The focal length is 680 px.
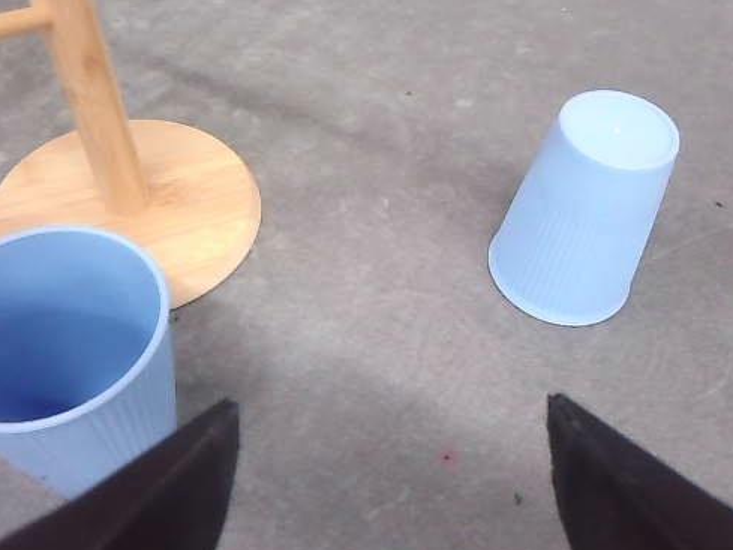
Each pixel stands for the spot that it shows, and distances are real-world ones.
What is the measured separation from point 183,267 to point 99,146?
0.075 meters

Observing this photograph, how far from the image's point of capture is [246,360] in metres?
0.352

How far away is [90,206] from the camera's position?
0.392 m

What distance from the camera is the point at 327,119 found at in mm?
469

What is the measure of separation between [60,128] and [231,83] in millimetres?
116

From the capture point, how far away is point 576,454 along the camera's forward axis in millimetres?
107

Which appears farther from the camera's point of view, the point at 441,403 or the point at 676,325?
the point at 676,325

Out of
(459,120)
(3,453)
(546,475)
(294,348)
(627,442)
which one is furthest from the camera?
(459,120)

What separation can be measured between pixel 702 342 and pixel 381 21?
0.344m

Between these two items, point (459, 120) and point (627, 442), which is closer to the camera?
point (627, 442)

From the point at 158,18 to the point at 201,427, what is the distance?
489mm

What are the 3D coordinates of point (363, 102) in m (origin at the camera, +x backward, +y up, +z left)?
(-0.481, 0.123, 0.002)

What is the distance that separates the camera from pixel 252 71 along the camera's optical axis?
1.624 feet

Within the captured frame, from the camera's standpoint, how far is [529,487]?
31.9 centimetres

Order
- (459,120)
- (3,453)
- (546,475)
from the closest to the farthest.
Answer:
(3,453), (546,475), (459,120)

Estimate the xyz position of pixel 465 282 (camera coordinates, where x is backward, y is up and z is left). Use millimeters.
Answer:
(-390, -4, -57)

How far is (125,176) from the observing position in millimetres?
365

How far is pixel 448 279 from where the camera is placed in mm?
390

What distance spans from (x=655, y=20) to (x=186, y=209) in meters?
0.430

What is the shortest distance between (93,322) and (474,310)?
0.195m

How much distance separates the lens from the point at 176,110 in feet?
1.523

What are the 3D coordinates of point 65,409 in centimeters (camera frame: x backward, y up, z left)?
(-32.6, -6.3, 14.1)

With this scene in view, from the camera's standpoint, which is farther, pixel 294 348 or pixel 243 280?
pixel 243 280
